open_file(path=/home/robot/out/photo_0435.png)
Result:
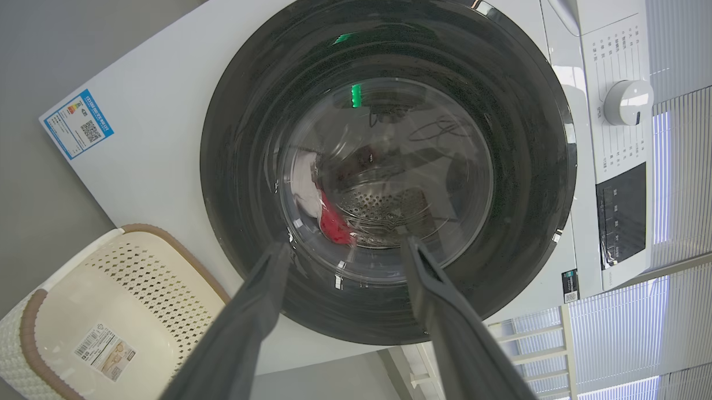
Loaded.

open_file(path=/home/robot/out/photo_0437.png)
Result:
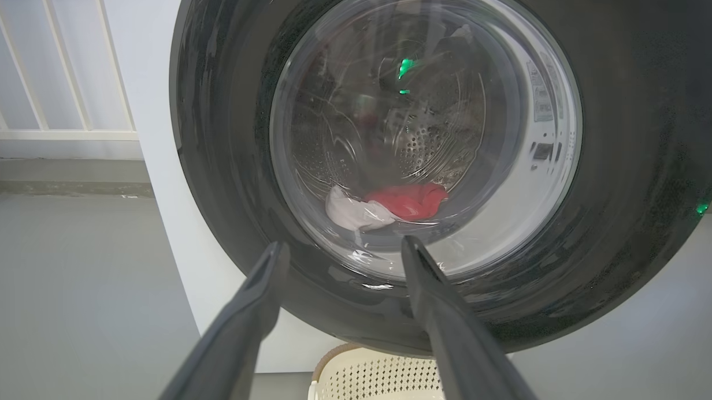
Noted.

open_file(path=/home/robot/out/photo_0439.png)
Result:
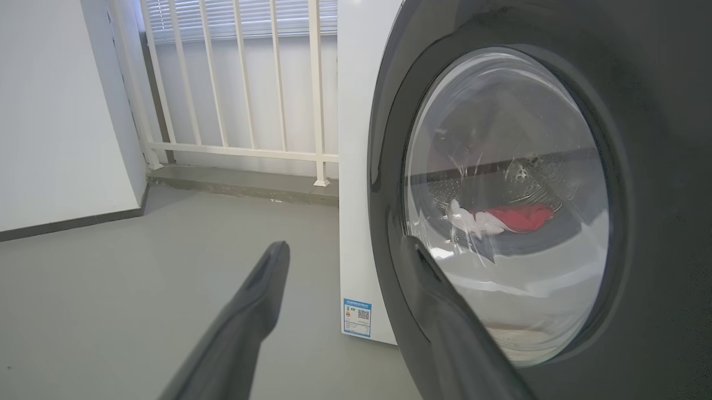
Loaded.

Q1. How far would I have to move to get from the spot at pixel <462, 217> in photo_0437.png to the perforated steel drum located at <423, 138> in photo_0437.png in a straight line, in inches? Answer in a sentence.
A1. The estimated distance from the perforated steel drum located at <423, 138> in photo_0437.png to the spot at pixel <462, 217> in photo_0437.png is 5 inches.

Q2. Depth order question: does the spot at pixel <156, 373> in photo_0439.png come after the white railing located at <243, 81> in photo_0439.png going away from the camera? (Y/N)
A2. N

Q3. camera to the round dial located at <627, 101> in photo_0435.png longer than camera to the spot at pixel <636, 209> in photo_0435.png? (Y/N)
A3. N

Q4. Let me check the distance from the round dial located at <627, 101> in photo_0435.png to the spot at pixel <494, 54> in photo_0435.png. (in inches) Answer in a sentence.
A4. The estimated distance from the spot at pixel <494, 54> in photo_0435.png to the round dial located at <627, 101> in photo_0435.png is 7 inches.

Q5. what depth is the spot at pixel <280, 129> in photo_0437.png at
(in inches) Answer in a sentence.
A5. Seen from the camera, the spot at pixel <280, 129> in photo_0437.png lies at a depth of 12 inches.

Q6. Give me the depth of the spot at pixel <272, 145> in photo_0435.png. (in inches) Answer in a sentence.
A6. The distance between the lens and the spot at pixel <272, 145> in photo_0435.png is 14 inches.

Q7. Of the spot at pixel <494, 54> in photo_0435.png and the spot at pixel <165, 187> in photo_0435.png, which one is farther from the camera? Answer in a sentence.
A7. Of the spot at pixel <165, 187> in photo_0435.png and the spot at pixel <494, 54> in photo_0435.png, the more distant from the viewpoint is the spot at pixel <165, 187> in photo_0435.png.

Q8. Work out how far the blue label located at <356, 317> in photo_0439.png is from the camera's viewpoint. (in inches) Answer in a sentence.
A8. The distance between the lens and the blue label located at <356, 317> in photo_0439.png is 25 inches.

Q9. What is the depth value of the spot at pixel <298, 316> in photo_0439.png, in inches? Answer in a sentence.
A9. The range from the camera to the spot at pixel <298, 316> in photo_0439.png is 29 inches.

